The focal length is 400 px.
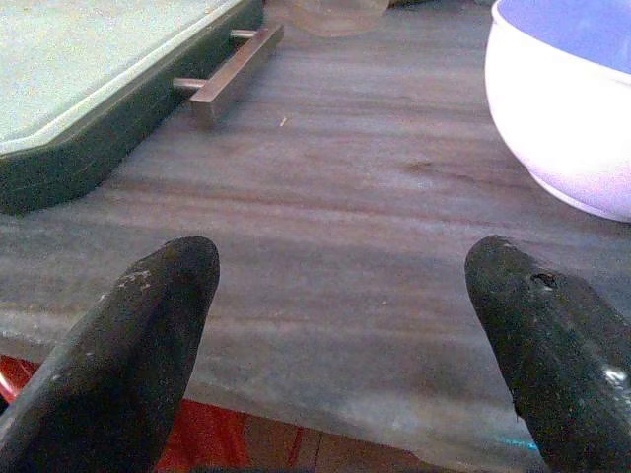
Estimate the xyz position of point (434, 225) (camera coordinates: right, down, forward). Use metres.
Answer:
(0.044, -0.003, 0.153)

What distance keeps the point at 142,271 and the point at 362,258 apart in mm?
80

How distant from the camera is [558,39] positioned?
185mm

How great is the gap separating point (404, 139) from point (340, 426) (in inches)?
5.52

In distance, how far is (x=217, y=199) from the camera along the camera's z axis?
6.18 inches

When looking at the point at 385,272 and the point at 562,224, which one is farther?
the point at 562,224

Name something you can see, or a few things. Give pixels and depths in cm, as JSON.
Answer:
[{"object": "metal handle", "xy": [224, 79], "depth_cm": 20.5}]

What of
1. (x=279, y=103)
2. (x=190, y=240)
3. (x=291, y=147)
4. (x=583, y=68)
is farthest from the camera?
(x=279, y=103)

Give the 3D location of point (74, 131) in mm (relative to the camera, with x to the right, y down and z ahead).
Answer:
(-93, -39, 150)

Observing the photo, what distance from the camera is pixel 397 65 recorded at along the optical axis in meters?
0.269

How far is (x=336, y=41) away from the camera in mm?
300

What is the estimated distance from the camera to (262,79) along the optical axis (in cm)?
24.0

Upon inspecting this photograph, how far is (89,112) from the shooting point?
162 mm

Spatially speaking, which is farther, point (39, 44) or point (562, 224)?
point (39, 44)

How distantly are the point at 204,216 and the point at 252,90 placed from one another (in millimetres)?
110

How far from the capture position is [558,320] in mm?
65

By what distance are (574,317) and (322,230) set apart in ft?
0.309

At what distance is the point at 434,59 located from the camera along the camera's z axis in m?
0.282
